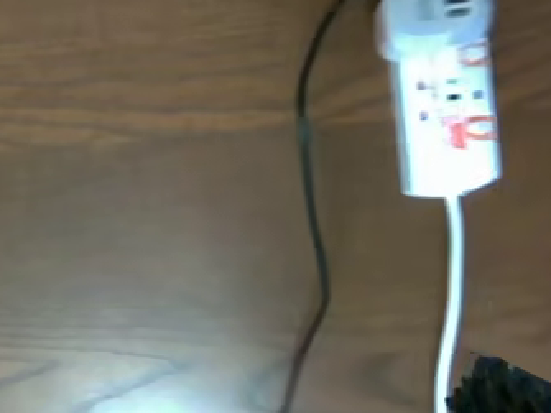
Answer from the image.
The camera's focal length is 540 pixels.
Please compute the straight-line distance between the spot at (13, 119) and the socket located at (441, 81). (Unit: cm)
33.9 cm
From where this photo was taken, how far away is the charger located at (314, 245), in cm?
43.6 cm
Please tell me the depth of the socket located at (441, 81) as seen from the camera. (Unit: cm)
42.4 cm
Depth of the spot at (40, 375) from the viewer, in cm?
41.1 cm
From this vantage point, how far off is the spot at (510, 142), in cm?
45.3 cm
